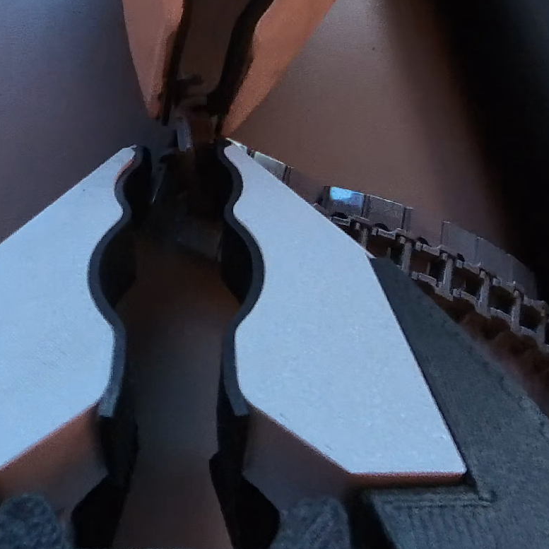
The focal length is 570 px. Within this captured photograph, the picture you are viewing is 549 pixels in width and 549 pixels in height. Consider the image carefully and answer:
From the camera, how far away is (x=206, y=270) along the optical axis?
0.503 ft

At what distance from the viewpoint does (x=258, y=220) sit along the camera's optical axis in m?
0.105

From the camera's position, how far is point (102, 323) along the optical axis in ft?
0.268

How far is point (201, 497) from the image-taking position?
0.467 feet

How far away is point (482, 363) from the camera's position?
0.277 ft

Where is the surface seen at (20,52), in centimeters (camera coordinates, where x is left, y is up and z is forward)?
(7.1, 6.2, 14.2)

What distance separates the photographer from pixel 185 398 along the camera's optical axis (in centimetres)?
14.5

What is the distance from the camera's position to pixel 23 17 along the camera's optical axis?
14.4 cm

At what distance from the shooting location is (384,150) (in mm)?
186

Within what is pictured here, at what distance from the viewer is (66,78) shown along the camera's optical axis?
0.479ft
